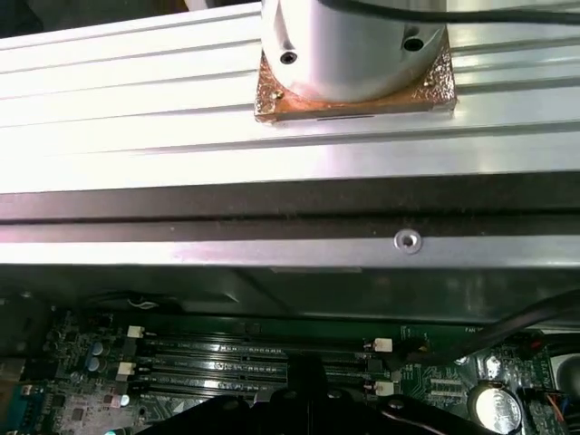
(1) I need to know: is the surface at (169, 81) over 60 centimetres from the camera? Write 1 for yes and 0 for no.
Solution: 0
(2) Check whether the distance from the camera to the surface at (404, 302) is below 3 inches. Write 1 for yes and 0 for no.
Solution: 0
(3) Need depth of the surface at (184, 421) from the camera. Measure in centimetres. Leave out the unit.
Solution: 9.0
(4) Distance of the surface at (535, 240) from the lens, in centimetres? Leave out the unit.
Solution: 6.3
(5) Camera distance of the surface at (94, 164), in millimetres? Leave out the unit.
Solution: 308
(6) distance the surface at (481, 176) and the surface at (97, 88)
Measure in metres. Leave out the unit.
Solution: 0.376
